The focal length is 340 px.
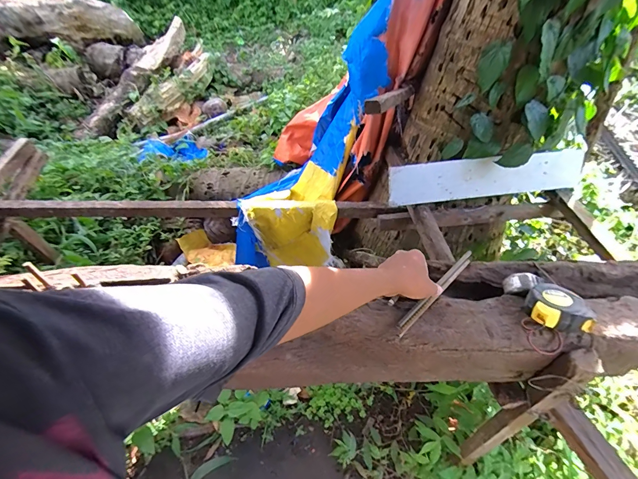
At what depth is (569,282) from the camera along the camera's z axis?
2.173ft

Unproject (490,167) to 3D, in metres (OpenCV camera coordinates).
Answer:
(0.505, -0.211, 0.990)

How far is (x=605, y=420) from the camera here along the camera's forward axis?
1144 millimetres

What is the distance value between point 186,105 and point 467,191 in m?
2.284

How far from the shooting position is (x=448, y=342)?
556 mm

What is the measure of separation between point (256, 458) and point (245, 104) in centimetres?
224.0

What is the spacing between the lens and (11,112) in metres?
1.860

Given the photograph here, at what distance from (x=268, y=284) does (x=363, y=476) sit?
1118mm

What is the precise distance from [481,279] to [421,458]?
0.656 m

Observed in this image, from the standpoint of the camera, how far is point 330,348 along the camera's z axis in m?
0.587

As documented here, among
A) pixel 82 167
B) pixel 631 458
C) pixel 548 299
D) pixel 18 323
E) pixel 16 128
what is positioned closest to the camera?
pixel 18 323

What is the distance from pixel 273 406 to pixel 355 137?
1009mm

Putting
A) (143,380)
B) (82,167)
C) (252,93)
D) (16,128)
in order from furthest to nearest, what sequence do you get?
(252,93) → (16,128) → (82,167) → (143,380)

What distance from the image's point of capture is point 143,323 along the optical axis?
0.204 m

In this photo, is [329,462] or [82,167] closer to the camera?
[329,462]

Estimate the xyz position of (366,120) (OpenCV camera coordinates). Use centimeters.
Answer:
(16.6, -41.9, 118.2)

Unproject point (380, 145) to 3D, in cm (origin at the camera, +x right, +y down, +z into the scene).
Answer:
(22.0, -33.8, 120.6)

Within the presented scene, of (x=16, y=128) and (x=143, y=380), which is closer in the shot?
(x=143, y=380)

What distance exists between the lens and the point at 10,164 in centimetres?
112.3

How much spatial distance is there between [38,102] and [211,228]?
5.244ft

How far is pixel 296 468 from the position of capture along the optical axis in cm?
114.8

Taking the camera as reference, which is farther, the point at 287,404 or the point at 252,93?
the point at 252,93

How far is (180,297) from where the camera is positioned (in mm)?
248
